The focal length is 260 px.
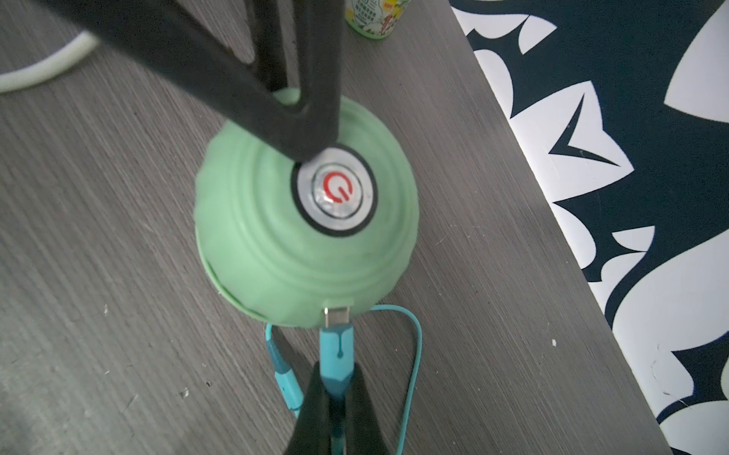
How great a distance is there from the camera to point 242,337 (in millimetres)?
161

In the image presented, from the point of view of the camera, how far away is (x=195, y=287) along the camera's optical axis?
0.16 meters

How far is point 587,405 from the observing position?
0.927 feet

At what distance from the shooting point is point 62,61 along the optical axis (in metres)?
0.15

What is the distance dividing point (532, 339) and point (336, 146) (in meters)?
0.30

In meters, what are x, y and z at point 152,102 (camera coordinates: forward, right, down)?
(0.165, -0.128, -0.077)

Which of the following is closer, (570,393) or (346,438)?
(346,438)

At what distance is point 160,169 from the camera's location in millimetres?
160

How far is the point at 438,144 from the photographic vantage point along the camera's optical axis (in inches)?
10.29

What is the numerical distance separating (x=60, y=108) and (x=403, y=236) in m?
0.20

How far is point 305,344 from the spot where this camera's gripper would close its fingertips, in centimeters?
8.9

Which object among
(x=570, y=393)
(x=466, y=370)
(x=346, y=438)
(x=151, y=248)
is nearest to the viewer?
(x=346, y=438)

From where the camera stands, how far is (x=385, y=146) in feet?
0.29

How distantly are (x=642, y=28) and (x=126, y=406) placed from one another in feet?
1.57

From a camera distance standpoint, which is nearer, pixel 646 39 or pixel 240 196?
pixel 240 196

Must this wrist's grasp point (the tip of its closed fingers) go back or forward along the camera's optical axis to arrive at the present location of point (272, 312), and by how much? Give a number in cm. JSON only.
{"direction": "back", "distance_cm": 1.9}

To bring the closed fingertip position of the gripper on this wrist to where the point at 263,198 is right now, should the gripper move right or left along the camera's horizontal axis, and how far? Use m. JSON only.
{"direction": "left", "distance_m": 0.025}

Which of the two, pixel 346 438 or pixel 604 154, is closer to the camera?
pixel 346 438

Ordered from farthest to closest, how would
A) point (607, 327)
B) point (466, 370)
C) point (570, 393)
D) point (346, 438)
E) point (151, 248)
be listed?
point (607, 327), point (570, 393), point (466, 370), point (151, 248), point (346, 438)

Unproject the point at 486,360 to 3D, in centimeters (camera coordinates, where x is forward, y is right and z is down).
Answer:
(23.5, 12.6, 11.3)

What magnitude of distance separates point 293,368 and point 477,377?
166 mm

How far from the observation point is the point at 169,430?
0.458 ft

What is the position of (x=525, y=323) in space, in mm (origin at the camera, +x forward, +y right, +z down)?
(265, 182, 91)

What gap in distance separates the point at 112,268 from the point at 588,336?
462mm

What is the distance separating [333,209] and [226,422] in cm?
15.0

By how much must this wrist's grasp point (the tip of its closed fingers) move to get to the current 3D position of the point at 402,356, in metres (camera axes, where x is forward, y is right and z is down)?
(0.107, 0.040, 0.043)

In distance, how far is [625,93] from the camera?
261 mm
